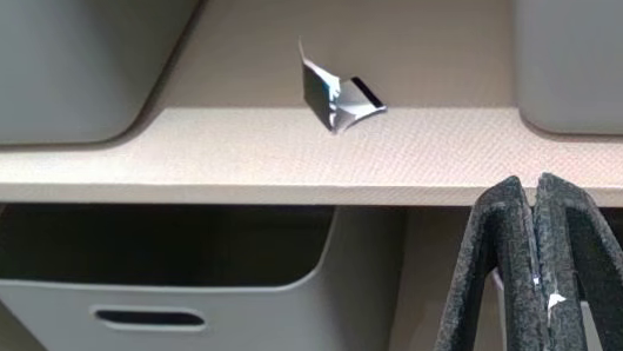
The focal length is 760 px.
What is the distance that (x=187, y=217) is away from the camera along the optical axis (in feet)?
2.73

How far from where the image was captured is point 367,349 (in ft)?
2.19

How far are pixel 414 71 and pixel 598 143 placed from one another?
0.425 ft

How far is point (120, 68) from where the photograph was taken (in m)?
0.46

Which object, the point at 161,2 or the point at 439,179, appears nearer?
the point at 439,179

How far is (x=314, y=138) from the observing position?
45.4 cm

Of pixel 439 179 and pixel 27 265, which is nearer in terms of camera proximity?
pixel 439 179

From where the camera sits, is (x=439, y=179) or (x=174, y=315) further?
(x=174, y=315)

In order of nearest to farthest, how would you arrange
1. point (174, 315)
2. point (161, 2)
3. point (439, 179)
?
point (439, 179), point (161, 2), point (174, 315)

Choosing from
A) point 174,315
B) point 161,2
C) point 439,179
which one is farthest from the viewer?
point 174,315

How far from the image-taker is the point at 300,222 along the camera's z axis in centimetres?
83.1

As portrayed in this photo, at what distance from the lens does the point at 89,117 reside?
45.6cm

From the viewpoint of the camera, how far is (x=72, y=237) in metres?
0.67

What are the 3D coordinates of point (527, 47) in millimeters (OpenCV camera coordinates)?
(108, -65, 378)

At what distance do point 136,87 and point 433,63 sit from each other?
0.577 ft

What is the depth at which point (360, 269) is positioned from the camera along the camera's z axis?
625 mm

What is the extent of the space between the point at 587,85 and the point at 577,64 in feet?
0.05

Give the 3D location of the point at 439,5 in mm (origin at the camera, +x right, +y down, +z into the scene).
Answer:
(88, -117, 530)

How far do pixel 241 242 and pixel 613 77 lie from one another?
53.0 centimetres

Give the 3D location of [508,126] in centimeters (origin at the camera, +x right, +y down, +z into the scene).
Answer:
(11.2, -2.9, 43.0)

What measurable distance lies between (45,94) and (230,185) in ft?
0.35

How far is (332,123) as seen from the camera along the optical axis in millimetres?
448

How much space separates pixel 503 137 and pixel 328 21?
0.17 m
